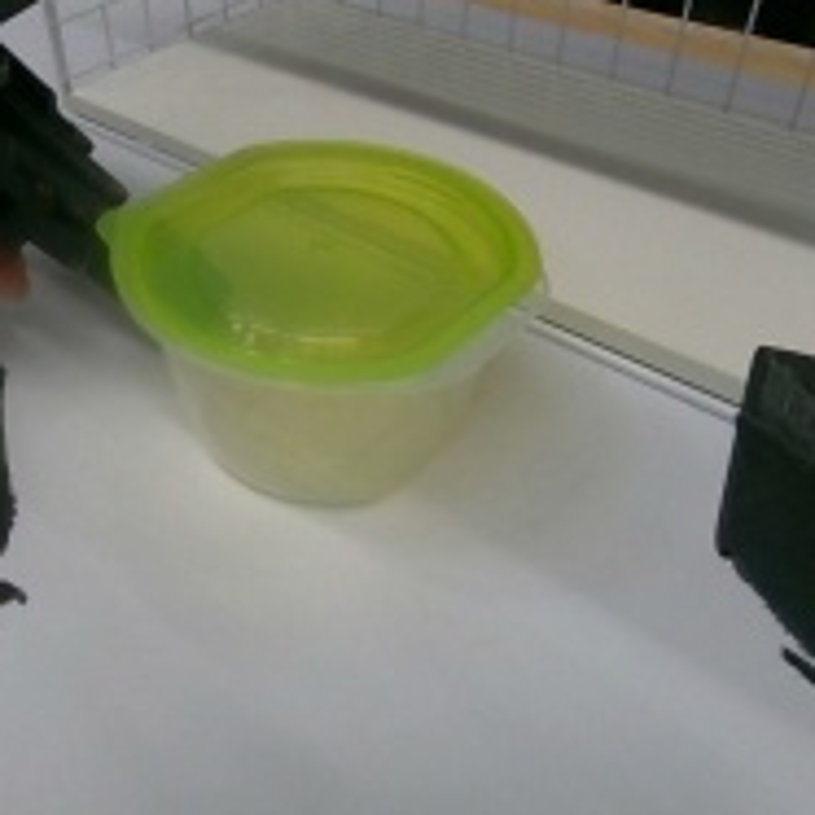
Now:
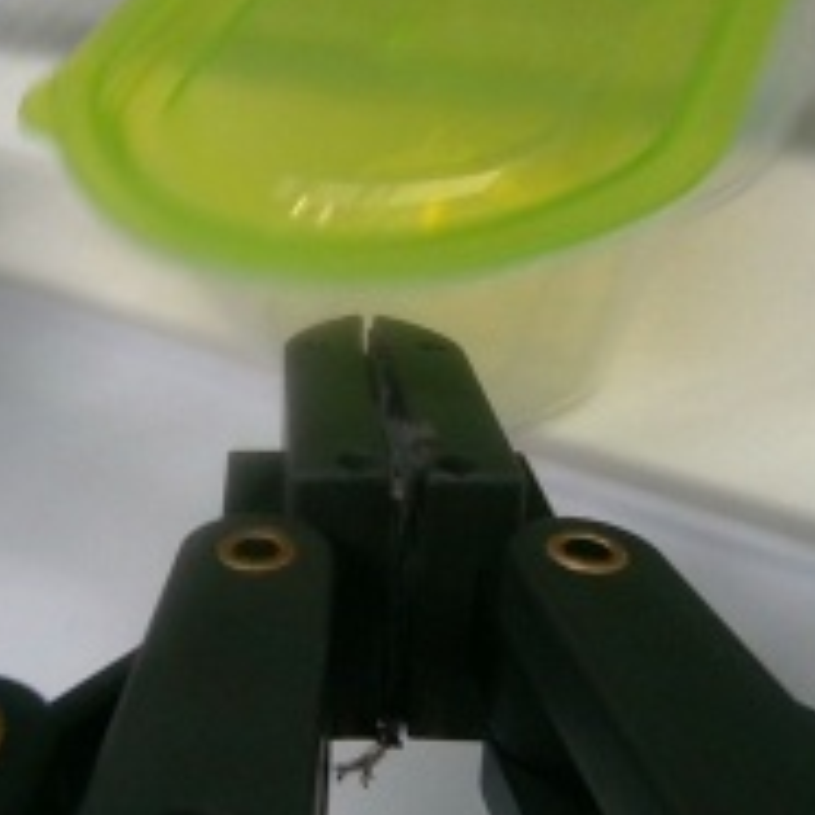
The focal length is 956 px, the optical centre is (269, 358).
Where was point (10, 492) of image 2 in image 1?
hidden
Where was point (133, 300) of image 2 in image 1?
hidden
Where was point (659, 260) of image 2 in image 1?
[557, 221]
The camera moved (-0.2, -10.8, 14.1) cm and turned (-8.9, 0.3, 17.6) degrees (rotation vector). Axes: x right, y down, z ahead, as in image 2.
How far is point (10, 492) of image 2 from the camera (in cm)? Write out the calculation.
In image 1: hidden, so can't triangulate
Depth by eye ≈ 20.3 cm
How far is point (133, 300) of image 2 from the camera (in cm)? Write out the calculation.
In image 1: hidden, so can't triangulate
Depth by eye ≈ 21.1 cm
